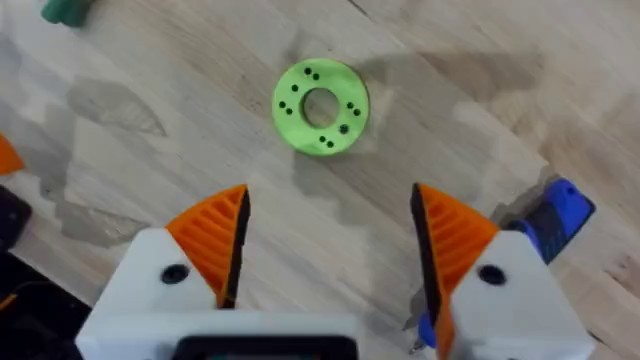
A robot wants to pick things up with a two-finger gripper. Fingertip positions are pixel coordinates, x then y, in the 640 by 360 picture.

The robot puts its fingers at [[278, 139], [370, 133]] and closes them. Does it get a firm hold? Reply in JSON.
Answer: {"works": true}

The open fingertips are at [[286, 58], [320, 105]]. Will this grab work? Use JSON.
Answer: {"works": true}

